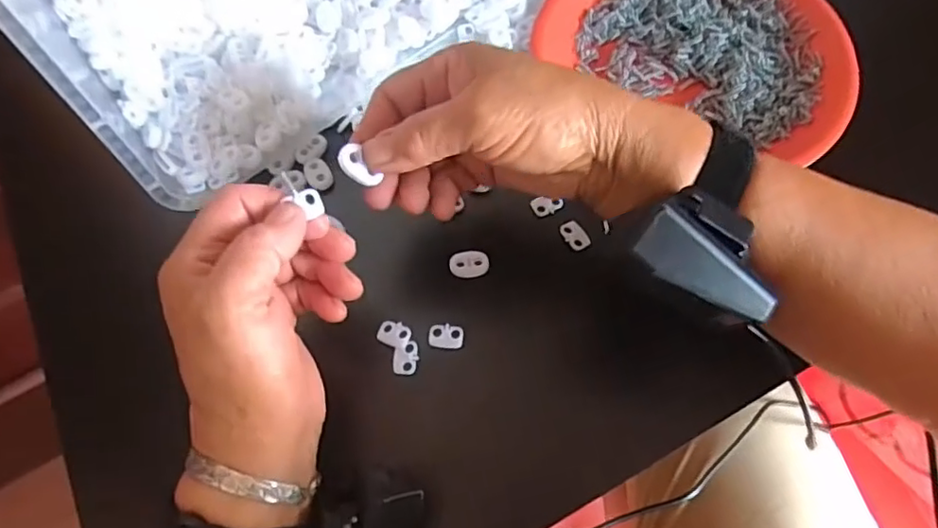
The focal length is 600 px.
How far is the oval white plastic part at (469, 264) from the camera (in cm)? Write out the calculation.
Edges: (448, 264), (489, 264)
Real size ~ 2.4 cm
Size in pixels = 489 - 448 = 41 px
Distance from the camera = focal length * real size / size in pixels = 600 * 2.4 / 41 = 35.1 cm
